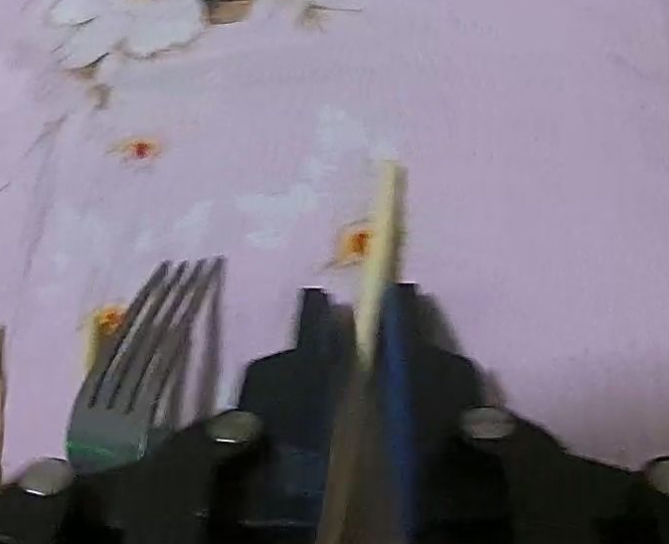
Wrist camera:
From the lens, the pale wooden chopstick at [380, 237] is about 5.0 inches away.
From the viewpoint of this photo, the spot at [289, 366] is 3.8 inches away.
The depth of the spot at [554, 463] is 3.0 inches.
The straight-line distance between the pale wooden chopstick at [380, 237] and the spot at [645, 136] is 2.6 inches.
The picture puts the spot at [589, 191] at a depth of 4.8 inches.
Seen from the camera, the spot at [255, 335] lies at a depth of 5.2 inches.
